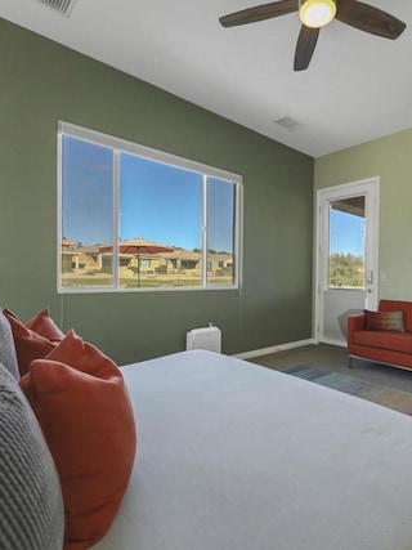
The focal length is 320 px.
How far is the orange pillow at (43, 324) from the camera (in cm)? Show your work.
Edges: (35, 315), (59, 342)
True span ≈ 16.8 cm
Span in the image = √((59 − 35)² + (342 − 315)²) = 36 px
Depth = focal length × true span / span in the image = 320 × 16.8 / 36 = 149.3 cm
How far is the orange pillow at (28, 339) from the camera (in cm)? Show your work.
Edges: (5, 309), (23, 376)
True span ≈ 25.6 cm
Span in the image = √((23 − 5)² + (376 − 309)²) = 69 px
Depth = focal length × true span / span in the image = 320 × 25.6 / 69 = 118.7 cm
